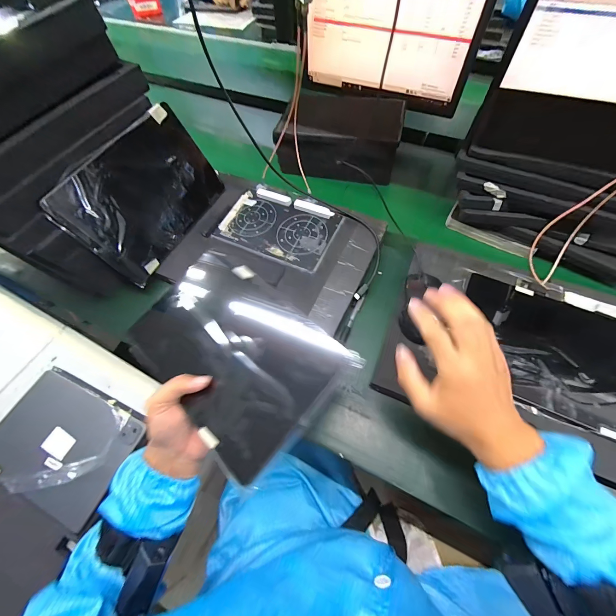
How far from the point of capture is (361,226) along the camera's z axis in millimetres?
517

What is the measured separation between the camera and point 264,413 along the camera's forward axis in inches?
11.96

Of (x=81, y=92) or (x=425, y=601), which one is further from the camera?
(x=81, y=92)

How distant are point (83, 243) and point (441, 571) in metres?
0.728

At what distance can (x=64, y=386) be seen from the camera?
0.530m

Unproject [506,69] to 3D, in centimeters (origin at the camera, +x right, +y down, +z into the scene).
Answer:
(35.4, -42.6, 52.2)

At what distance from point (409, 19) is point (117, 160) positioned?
577 mm

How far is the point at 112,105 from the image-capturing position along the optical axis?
16.90 inches

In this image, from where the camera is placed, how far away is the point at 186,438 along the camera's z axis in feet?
1.085

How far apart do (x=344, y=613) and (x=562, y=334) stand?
1.015m

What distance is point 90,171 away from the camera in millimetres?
420

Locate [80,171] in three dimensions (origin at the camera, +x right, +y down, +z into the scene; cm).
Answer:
(-31.9, -19.2, 41.1)

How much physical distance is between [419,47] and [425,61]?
2.6cm

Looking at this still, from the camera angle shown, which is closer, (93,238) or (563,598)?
(563,598)

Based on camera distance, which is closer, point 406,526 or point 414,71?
point 406,526

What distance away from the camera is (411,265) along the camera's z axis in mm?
485

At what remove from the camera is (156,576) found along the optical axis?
0.994ft

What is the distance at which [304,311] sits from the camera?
0.448m

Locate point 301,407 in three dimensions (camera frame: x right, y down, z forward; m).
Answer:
(-0.007, 0.102, 0.299)

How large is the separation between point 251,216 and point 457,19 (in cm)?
50.2

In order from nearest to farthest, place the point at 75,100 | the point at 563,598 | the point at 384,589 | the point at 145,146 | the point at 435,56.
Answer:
the point at 563,598
the point at 384,589
the point at 75,100
the point at 145,146
the point at 435,56

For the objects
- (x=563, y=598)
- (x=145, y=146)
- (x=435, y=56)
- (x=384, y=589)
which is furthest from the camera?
(x=435, y=56)

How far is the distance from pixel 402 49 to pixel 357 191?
27.5cm
